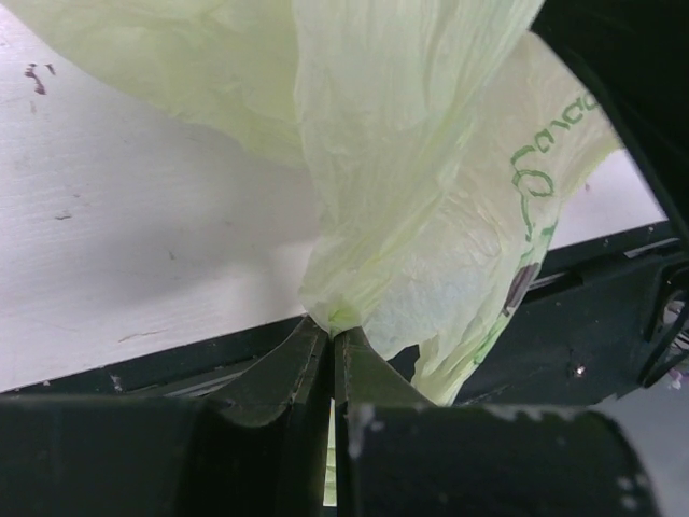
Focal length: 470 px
Q1. Say the depth of the point at [461, 278]. In centimetres, please. Reply in plain English.
A1. It's 16.7cm away.

Q2. From the camera, how far is the point at [415, 335]? In centimetres, please. Reply in plain English.
A2. 16.8cm.

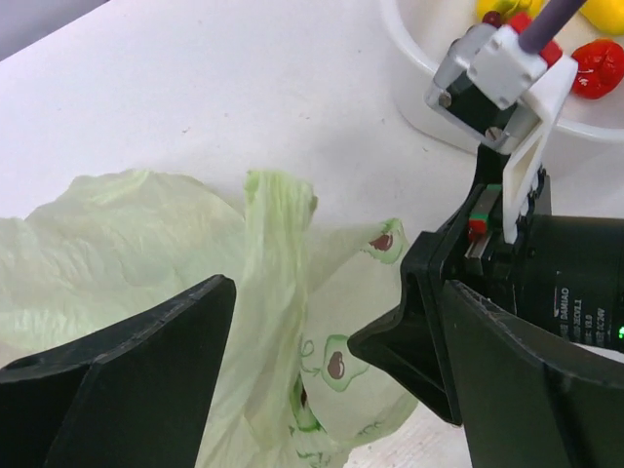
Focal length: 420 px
Q3. Say the depth of the point at [81, 444]. In centimetres, please. Reply in plain English.
A3. It's 7.1cm away.

Q4. From the camera, how far is the point at [564, 149]? In centimetres, please. Reply in plain English.
A4. 36.4cm.

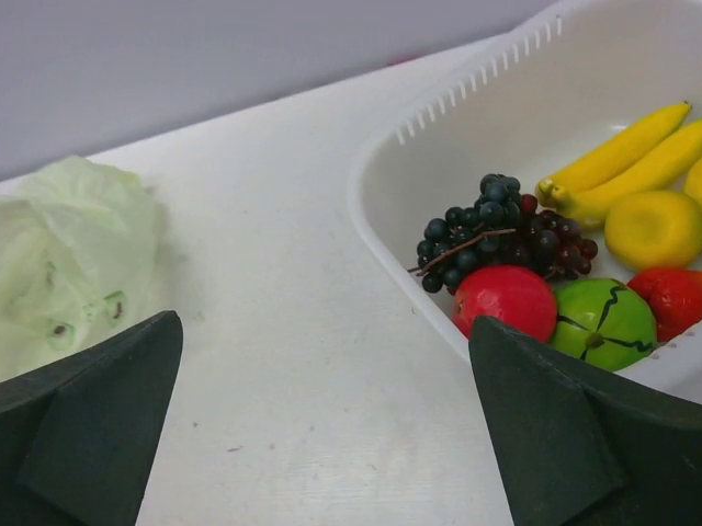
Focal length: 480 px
Q5. Say the depth of the point at [666, 210]. In centimetres, please. Reply in plain English.
A5. It's 39.8cm away.

Q6. From the camera, how far is the point at [336, 171]? In centimetres, please. Reply in plain English.
A6. 61.3cm.

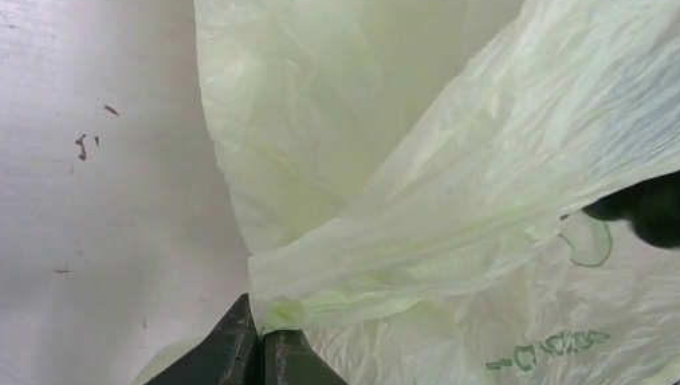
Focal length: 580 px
Q7. Say the depth of the point at [70, 378]. In centimetres, please. Reply in plain English.
A7. It's 20.4cm away.

Q8. From the camera, how far is the point at [307, 349]? In centimetres, please. Reply in plain English.
A8. 10.4cm.

